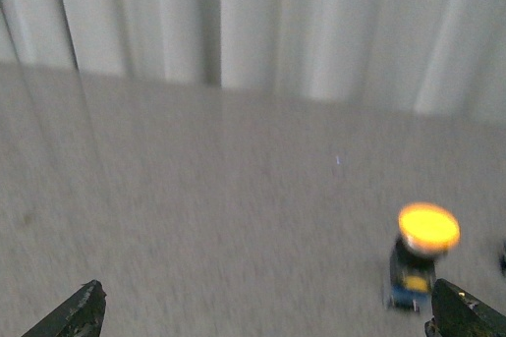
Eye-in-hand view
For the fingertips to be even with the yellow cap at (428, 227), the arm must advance 14 cm.
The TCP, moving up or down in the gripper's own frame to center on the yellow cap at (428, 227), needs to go 7 cm down.
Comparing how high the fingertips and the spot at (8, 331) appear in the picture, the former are higher.
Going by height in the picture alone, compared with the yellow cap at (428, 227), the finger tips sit lower.
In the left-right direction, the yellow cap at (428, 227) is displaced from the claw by 12 cm right.
